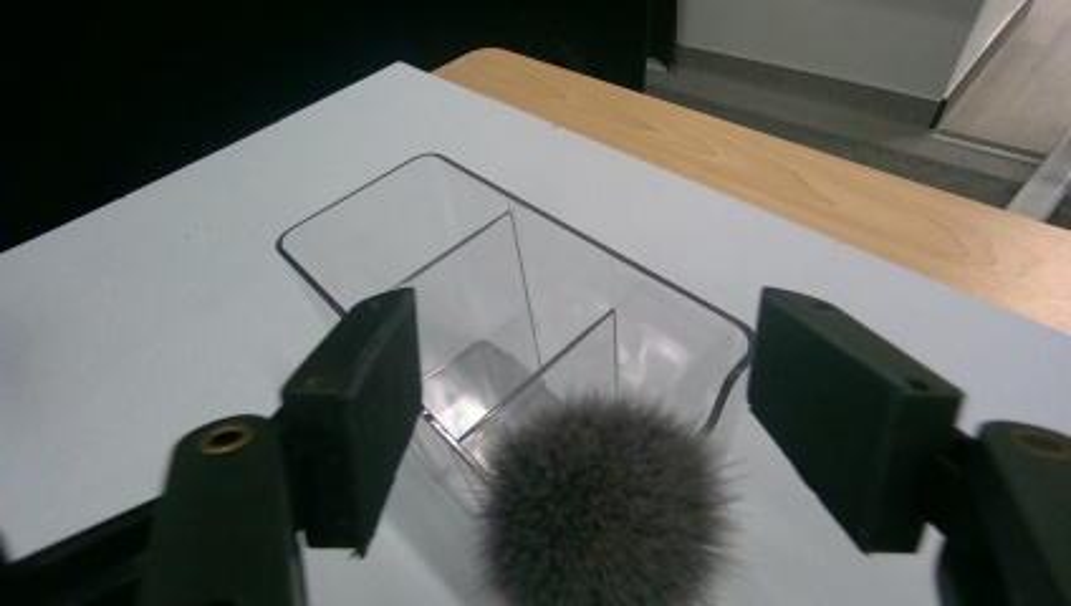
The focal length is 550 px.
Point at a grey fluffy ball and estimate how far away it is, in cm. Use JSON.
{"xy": [604, 506], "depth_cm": 5.7}
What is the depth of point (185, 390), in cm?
26.3
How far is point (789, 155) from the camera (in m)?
0.36
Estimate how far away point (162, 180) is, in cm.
40.4
